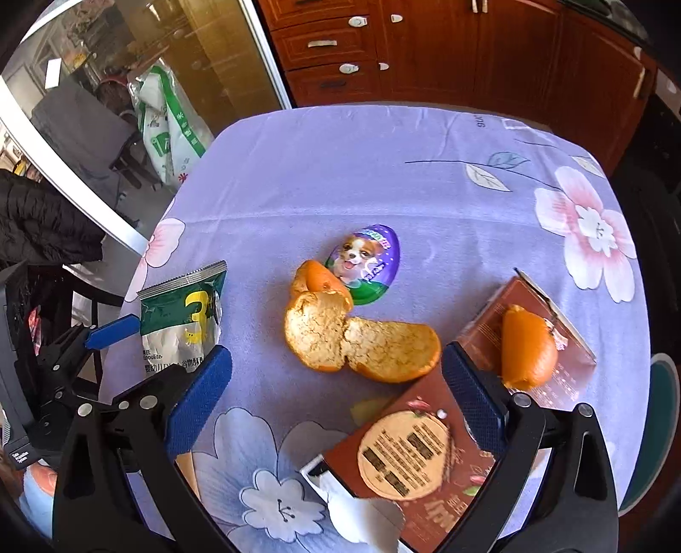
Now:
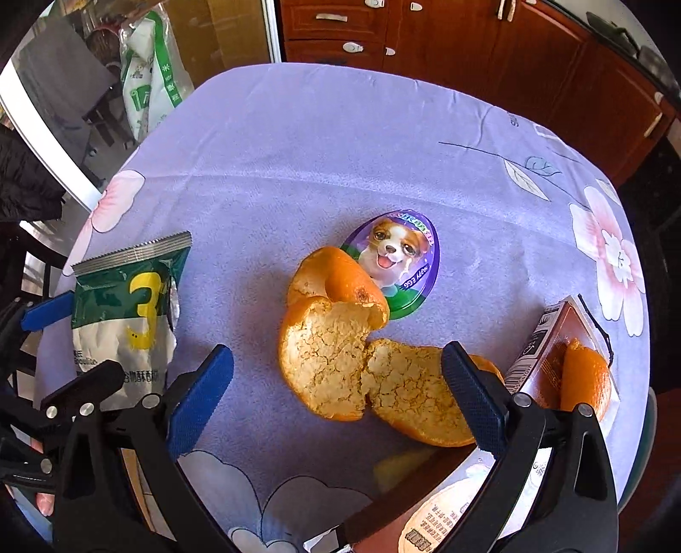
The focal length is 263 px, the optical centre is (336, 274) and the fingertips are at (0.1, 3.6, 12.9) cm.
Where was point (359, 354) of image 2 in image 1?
[339, 329]
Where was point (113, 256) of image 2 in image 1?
[170, 283]
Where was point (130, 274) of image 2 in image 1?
[184, 294]
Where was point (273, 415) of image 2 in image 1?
[286, 376]
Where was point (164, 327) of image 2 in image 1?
[212, 324]
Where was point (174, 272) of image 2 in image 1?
[216, 288]
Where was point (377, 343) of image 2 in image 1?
[350, 320]
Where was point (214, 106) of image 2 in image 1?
[229, 159]
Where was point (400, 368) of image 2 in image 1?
[369, 337]
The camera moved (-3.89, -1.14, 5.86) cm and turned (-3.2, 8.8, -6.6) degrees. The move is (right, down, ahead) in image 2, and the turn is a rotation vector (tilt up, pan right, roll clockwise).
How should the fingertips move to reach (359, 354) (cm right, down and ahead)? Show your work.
Same point in image 1: (339, 329)
Lens distortion: small
Without the rotation = (339, 329) rotated by (3.2, -8.8, 6.6) degrees = (293, 312)
Disparity in x = 293 - 359 = -66 px
Pixels from centre = 293 - 336 = -43 px
Depth = (focal length · move right - pixels from centre · move ahead) / disparity = (263 · (-3.89) - (-43) · 5.86) / (-66) = (-1023.07 - (-251.98)) / (-66) = -771.09 / (-66) = 11.7 cm
Right of the camera ≈ 1.0 cm
Down from the camera ≈ 3.7 cm
From the fingertips = (right, down, depth) - fingertips = (1.0, 3.7, 11.7) - (0.1, 3.6, 12.9) = (0.9, 0.1, -1.2) cm
Between the fingers? yes
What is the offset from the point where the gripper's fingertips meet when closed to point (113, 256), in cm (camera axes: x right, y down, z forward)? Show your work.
Same point in image 1: (170, 283)
Lens distortion: too large to triangulate
Depth by eye ≈ 12.9 cm
Right of the camera ≈ -15.0 cm
Down from the camera ≈ -1.2 cm
From the fingertips = (right, down, depth) - fingertips = (-15.0, -1.2, 12.9) - (0.1, 3.6, 12.9) = (-15.1, -4.8, 0.0) cm
Between the fingers? no
